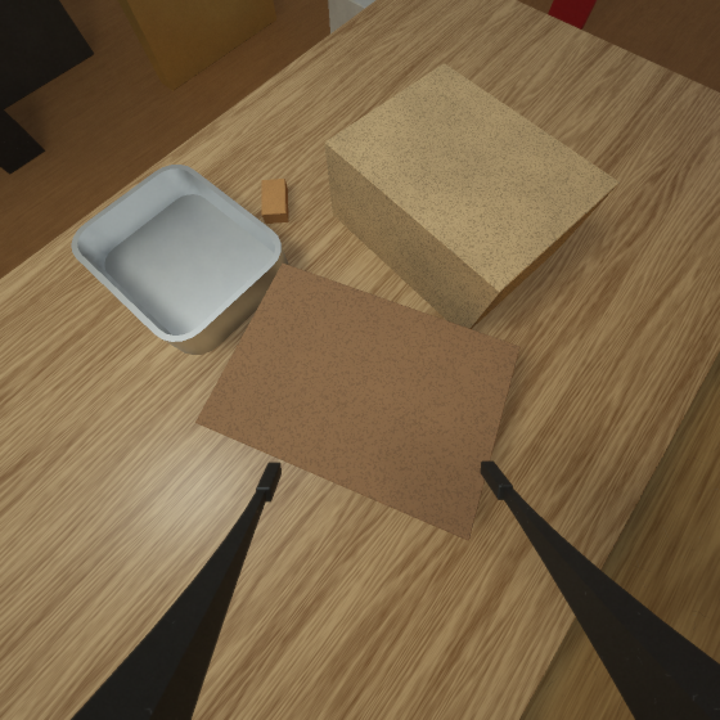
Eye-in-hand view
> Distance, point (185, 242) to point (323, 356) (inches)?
About 9 inches.
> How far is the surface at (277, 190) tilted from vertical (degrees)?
About 90°.
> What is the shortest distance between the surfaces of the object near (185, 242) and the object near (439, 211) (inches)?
About 3 inches.
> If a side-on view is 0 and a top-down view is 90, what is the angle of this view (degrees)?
About 72°.
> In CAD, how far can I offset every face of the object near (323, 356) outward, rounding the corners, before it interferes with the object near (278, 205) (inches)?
About 4 inches.
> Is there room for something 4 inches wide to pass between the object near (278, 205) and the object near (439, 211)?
No.
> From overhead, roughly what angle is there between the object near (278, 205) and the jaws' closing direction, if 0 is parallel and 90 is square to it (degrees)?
About 85°.
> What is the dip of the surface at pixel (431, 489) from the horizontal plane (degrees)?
About 0°.
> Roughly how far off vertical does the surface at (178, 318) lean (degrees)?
About 90°.
